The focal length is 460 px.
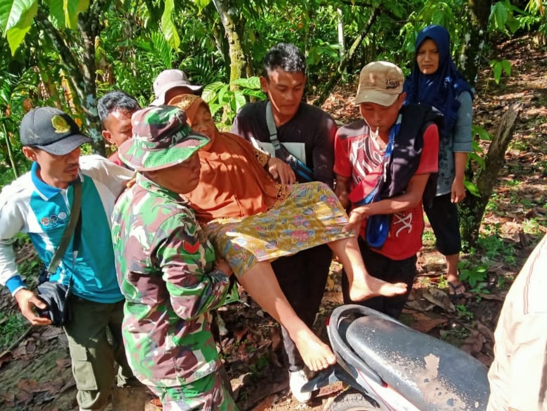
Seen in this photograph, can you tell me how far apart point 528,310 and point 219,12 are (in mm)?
2949

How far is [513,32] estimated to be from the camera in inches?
124

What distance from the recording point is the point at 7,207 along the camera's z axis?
215 centimetres

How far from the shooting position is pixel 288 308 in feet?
7.06

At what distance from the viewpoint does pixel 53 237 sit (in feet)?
7.37

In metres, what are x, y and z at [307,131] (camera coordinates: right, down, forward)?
(0.20, -0.43, 2.65)

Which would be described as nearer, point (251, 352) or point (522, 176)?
point (251, 352)

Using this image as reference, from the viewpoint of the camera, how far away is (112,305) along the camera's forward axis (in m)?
2.43

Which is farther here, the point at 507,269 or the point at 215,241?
the point at 507,269

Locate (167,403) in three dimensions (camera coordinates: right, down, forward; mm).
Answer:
(-463, 867, 2016)

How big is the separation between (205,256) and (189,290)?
0.68ft

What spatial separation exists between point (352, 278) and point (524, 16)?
660 cm

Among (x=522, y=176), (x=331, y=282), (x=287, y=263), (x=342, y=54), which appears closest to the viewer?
(x=287, y=263)

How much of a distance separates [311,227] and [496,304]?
6.57 ft

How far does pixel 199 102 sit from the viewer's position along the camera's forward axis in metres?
2.37

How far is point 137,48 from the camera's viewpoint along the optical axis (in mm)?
7885

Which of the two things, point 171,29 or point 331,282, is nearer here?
point 171,29

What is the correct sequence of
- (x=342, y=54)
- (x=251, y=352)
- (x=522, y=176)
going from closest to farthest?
1. (x=251, y=352)
2. (x=522, y=176)
3. (x=342, y=54)

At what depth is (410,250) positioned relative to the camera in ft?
8.83

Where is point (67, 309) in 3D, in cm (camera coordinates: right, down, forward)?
(-103, 52, 231)

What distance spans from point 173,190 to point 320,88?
19.0ft

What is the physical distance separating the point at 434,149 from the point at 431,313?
1560mm

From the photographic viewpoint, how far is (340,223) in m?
2.41
